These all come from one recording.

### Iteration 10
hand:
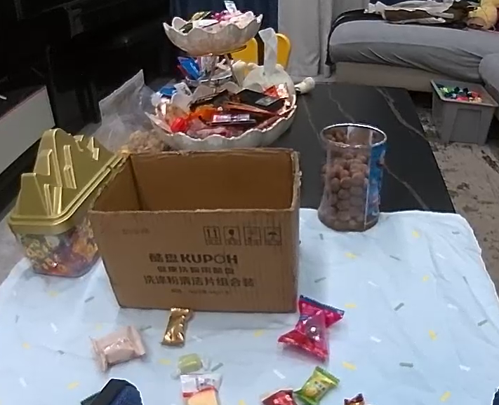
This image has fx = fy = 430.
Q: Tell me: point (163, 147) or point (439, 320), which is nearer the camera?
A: Point (439, 320) is nearer the lens.
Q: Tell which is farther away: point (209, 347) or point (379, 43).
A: point (379, 43)

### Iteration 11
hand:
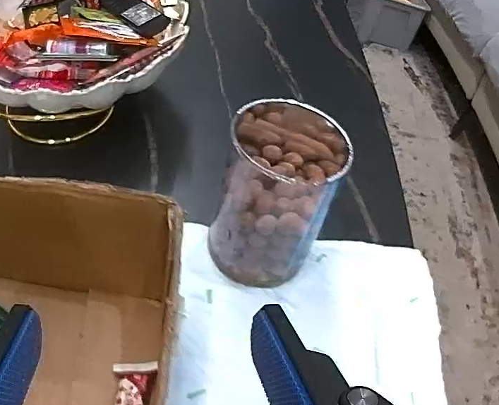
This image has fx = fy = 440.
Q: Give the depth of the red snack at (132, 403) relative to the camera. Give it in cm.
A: 29.0 centimeters from the camera.
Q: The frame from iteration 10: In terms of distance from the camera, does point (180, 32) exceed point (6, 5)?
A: no
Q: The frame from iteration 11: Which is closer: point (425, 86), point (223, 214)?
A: Point (223, 214).
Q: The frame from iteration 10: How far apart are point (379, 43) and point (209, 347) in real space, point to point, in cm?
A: roughly 185.4 centimeters
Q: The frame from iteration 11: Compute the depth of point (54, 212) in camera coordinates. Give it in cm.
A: 26.7 centimeters, roughly.
